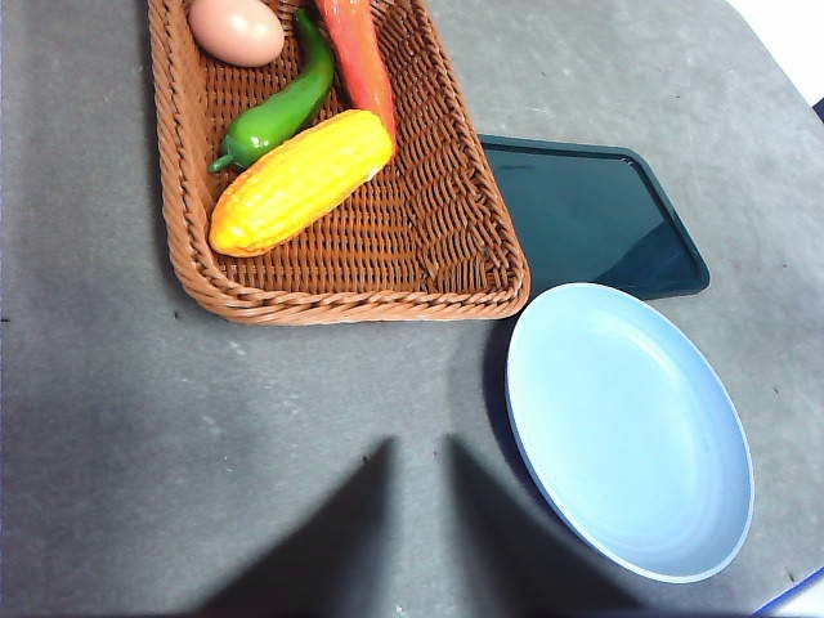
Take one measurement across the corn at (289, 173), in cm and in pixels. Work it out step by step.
Physical span ≈ 4.3 cm
Edges: (273, 149), (319, 216)
Span in pixels = √((319 - 273)² + (216 - 149)²) = 81 px
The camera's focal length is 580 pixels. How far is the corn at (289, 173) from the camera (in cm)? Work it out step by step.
Distance from the camera = focal length × physical span / span in pixels = 580 × 4.3 / 81 = 30.8 cm
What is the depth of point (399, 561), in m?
0.297
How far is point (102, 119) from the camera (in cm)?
35.0
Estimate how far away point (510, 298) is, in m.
0.334
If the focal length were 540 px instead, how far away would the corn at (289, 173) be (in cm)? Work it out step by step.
Distance from the camera = focal length × physical span / span in pixels = 540 × 4.3 / 81 = 28.7 cm
